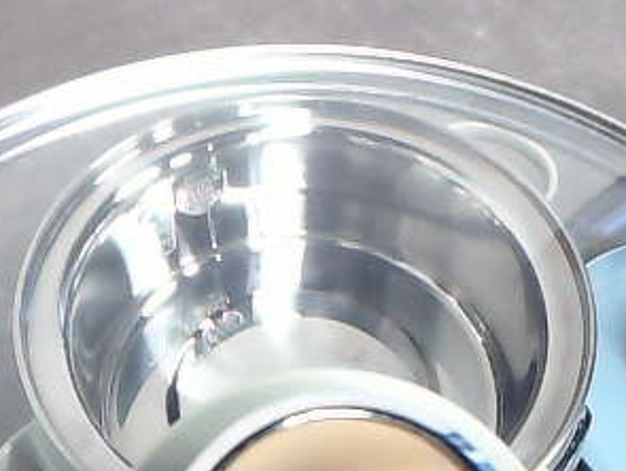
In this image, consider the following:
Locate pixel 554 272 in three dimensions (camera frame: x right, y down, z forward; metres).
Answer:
(0.108, 0.017, 0.428)

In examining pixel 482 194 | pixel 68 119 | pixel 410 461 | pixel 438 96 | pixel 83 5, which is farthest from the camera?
pixel 83 5

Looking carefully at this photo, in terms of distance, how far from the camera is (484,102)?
21.9 centimetres

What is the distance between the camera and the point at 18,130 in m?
0.190

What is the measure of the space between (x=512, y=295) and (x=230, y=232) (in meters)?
0.133

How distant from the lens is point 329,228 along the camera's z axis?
45.1 cm

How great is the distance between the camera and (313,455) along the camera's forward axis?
10.8 cm

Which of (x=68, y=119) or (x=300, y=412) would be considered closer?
(x=300, y=412)

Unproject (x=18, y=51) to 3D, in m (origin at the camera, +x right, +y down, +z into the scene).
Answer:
(-0.203, -0.125, 0.687)

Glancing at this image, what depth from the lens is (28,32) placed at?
2.295ft

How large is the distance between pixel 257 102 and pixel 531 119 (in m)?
0.062

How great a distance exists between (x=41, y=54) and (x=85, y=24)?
41 mm

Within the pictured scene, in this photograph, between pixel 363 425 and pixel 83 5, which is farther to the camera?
pixel 83 5

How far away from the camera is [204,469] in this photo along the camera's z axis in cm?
10.9

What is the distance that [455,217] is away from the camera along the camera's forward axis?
434mm

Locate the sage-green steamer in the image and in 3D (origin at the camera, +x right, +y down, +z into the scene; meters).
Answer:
(306, 281), at (-0.003, 0.023, 0.475)

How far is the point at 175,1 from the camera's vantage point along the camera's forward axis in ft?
2.384
